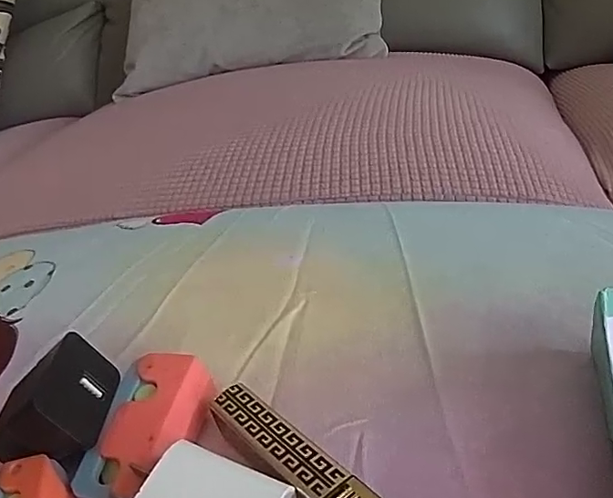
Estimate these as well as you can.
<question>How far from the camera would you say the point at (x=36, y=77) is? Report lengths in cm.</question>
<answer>101.5 centimetres</answer>
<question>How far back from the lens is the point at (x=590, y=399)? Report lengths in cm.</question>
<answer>18.3 centimetres</answer>
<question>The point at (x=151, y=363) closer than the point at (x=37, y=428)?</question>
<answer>No</answer>
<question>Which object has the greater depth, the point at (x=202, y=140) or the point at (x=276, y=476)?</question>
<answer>The point at (x=202, y=140)</answer>
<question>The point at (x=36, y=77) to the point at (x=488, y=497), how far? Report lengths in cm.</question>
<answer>113.8 centimetres</answer>
